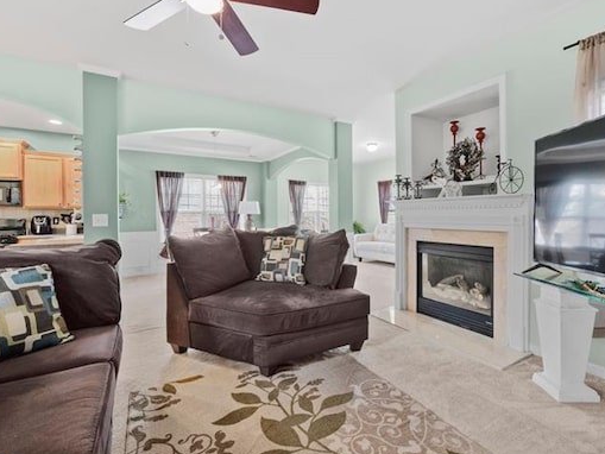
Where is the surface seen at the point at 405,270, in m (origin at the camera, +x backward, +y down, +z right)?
(-3.62, 0.50, 1.21)

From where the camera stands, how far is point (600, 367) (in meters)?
2.04

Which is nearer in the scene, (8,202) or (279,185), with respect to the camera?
(8,202)

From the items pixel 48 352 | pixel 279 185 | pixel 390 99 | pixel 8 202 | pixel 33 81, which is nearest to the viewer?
pixel 48 352

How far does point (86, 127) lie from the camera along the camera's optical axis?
3388mm

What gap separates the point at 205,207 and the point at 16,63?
14.3 feet

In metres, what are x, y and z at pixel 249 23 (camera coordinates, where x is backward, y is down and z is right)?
(-2.55, -1.59, -0.41)

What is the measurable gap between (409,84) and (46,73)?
373 cm

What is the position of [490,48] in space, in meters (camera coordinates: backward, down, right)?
(-2.73, -1.60, 1.69)

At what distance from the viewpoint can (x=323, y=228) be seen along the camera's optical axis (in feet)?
28.4

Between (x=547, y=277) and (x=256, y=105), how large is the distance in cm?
378

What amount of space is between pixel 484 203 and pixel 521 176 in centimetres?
35

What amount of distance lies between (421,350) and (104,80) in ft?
13.3

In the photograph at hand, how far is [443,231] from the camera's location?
3152mm

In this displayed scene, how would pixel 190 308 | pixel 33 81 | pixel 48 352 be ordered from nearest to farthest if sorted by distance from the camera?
pixel 48 352 → pixel 190 308 → pixel 33 81

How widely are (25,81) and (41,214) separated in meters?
2.94

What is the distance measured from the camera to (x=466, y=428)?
62.3 inches

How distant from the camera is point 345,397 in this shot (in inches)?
75.3

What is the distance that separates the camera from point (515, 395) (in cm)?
186

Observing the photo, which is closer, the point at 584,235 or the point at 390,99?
the point at 584,235

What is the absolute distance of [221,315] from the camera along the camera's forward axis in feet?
7.79

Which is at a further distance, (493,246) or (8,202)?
(8,202)

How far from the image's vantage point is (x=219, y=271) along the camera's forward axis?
2.76 m
